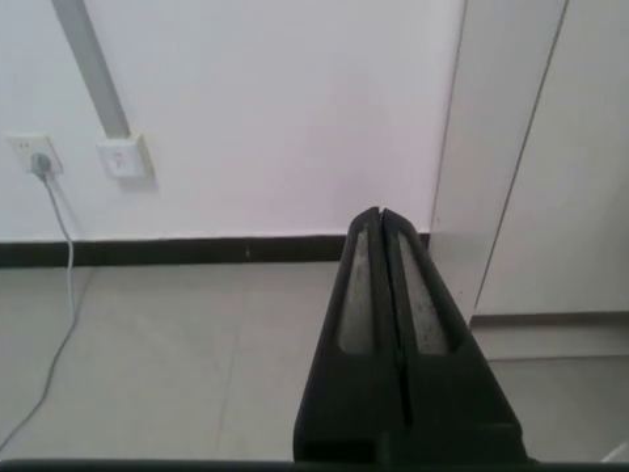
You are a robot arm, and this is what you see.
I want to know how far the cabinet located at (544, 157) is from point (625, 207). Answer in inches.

5.3 in

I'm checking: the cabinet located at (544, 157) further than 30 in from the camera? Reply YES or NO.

NO

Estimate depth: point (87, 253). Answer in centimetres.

78.9 cm

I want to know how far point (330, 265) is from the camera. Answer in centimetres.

79.3 cm

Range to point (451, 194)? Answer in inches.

25.0 in

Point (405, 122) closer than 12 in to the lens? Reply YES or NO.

NO

